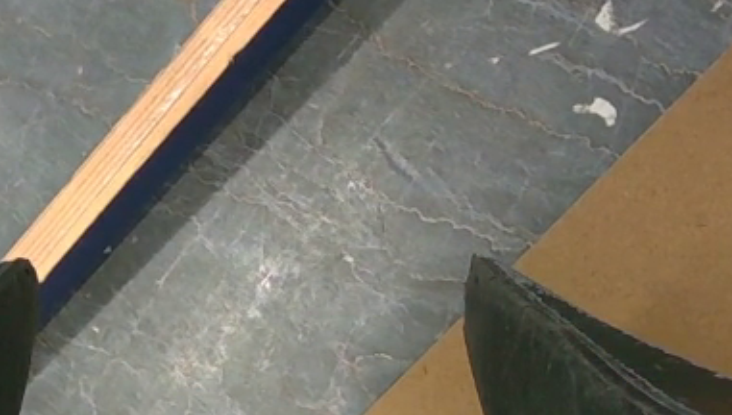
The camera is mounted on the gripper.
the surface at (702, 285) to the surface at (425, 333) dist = 7 centimeters
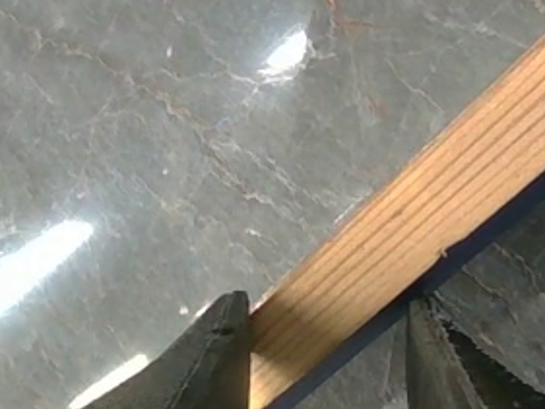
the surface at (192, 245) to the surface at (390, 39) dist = 7 centimeters
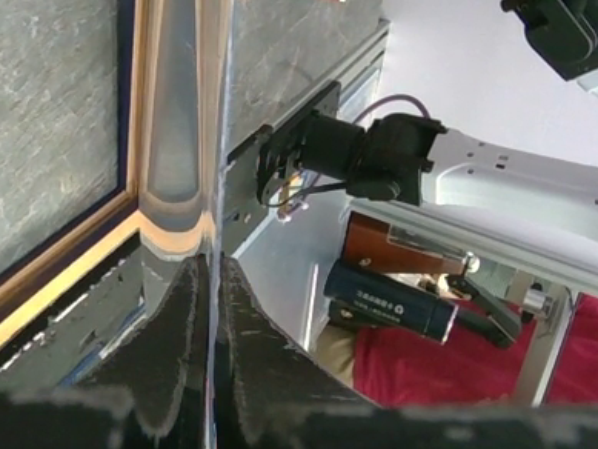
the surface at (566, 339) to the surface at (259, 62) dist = 89 centimeters
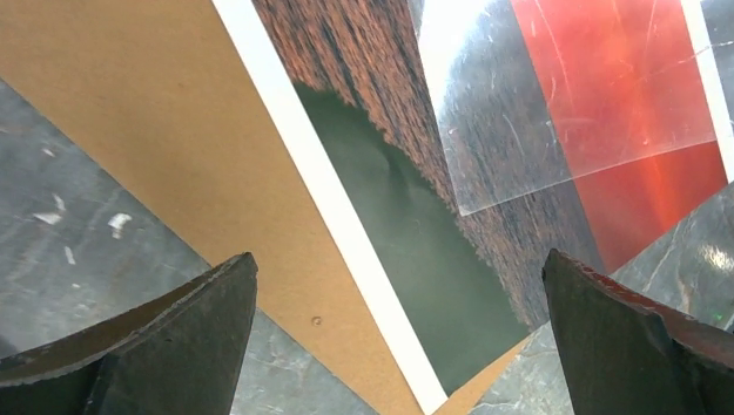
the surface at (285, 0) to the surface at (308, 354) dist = 17 centimeters
